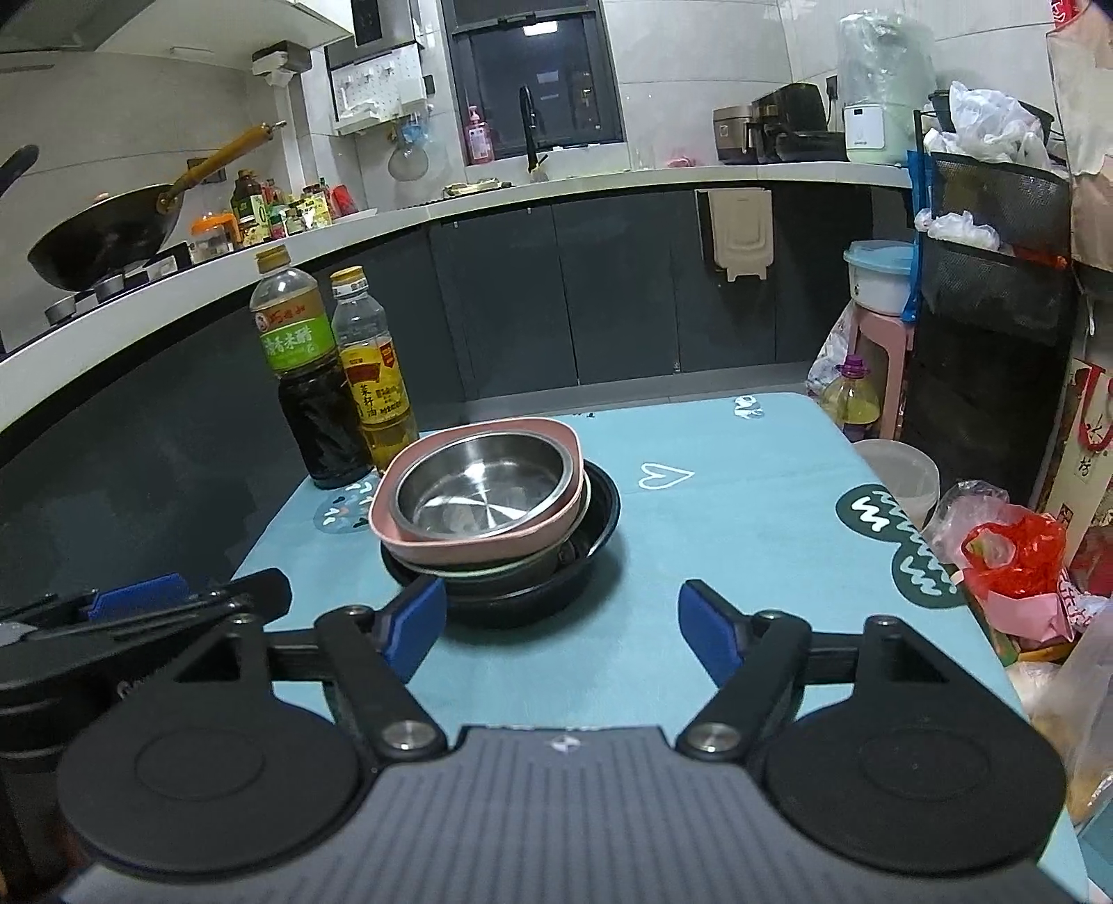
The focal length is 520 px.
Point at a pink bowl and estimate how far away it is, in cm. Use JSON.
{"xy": [539, 535], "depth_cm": 29.0}
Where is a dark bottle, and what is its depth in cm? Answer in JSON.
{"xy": [314, 397], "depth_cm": 47.8}
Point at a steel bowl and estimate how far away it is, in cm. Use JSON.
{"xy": [485, 485], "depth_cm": 36.4}
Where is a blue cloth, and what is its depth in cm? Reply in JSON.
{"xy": [751, 526], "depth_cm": 37.6}
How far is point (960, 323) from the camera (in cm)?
73.0
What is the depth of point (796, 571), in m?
0.325
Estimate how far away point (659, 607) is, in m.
0.323
